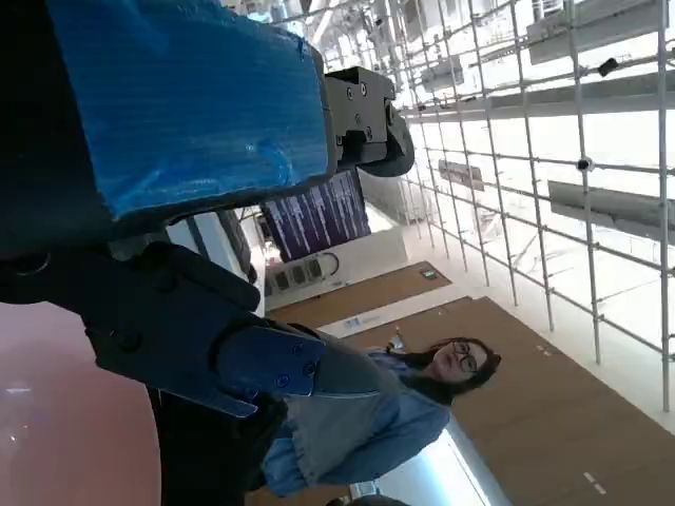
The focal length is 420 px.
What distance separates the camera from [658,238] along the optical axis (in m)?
2.318

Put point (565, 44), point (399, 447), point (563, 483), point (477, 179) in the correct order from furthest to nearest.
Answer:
1. point (477, 179)
2. point (565, 44)
3. point (563, 483)
4. point (399, 447)

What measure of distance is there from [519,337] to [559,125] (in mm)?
1512

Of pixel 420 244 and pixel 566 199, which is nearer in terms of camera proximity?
pixel 566 199

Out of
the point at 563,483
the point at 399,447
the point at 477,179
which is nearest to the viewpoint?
the point at 399,447

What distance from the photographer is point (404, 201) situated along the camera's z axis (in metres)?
5.229

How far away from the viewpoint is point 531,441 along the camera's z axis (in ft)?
6.705

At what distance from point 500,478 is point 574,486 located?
300mm

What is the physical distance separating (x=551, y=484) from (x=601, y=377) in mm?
874

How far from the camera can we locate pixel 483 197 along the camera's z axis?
402.1 centimetres

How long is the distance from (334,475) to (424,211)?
13.671ft

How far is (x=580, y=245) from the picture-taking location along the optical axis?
115.46 inches

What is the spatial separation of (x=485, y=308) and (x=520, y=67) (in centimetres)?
184.7

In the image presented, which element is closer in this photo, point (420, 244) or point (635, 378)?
point (635, 378)

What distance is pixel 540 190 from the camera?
321.0 cm

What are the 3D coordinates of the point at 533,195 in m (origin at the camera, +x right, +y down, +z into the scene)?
(1.558, -0.476, 3.257)

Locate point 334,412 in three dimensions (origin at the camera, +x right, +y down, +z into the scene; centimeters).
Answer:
(-0.4, 48.8, 128.4)

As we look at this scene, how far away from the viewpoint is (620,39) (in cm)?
224.8

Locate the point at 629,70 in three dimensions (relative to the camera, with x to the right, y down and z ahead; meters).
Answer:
(1.634, -1.036, 2.285)

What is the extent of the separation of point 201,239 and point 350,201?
1.619 feet

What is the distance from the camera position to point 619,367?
2422 millimetres

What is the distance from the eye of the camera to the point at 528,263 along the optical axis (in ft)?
11.573
